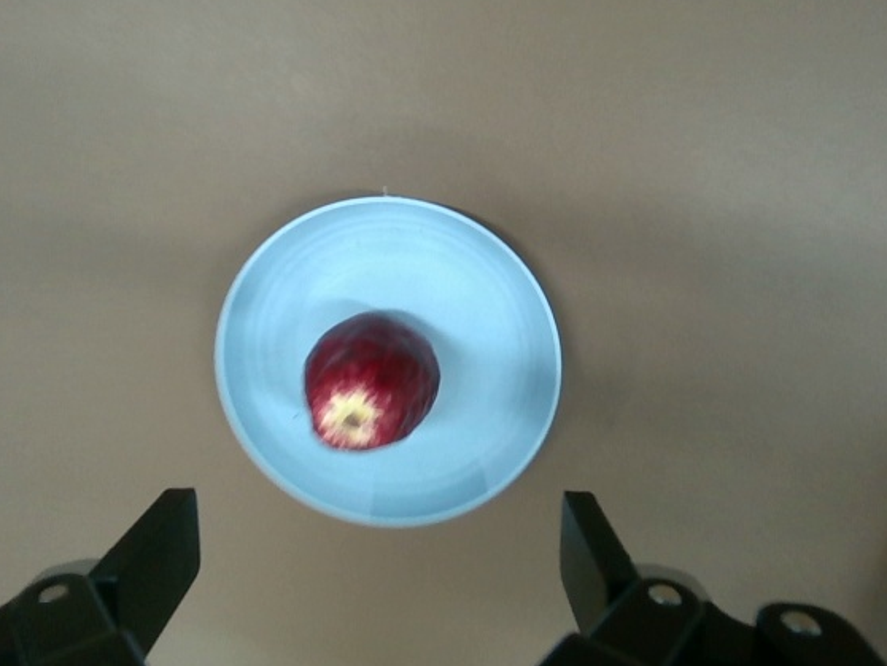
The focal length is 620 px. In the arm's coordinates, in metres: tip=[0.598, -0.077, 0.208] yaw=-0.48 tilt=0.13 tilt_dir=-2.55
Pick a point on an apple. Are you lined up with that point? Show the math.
Apple: at (372, 375)
Going straight down, the gripper lands at: (416, 353)
Gap right in the image ≈ -0.021 m
Gap up in the image ≈ -0.004 m
Image right, in the arm's axes = (cos(yaw), sin(yaw)) = (cos(-0.48), sin(-0.48)) = (0.887, -0.462)
Image up, in the arm's axes = (-sin(yaw), cos(yaw)) = (0.462, 0.887)
Move = gap right × image right + gap up × image up = -0.021 × (0.887, -0.462) + (-0.004) × (0.462, 0.887) = (-0.020, 0.006) m
Target = tip + move = (0.598, -0.077) + (-0.020, 0.006) = (0.578, -0.071) m
Distance to move = √((-0.020)² + 0.006²) = 0.021 m
Lined up (within 0.02 m)? 0.021 ≥ 0.02, so no
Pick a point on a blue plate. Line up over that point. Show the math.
Blue plate: at (415, 259)
Going straight down, the gripper lands at: (416, 353)
Gap right in the image ≈ -0.003 m
Gap up in the image ≈ 0.042 m
Image right, in the arm's axes = (cos(yaw), sin(yaw)) = (cos(-0.48), sin(-0.48)) = (0.887, -0.462)
Image up, in the arm's axes = (-sin(yaw), cos(yaw)) = (0.462, 0.887)
Move = gap right × image right + gap up × image up = -0.003 × (0.887, -0.462) + 0.042 × (0.462, 0.887) = (0.017, 0.039) m
Target = tip + move = (0.598, -0.077) + (0.017, 0.039) = (0.615, -0.038) m
Distance to move = √(0.017² + 0.039²) = 0.043 m
Already lined up (within 0.02 m)? 0.043 ≥ 0.02, so no
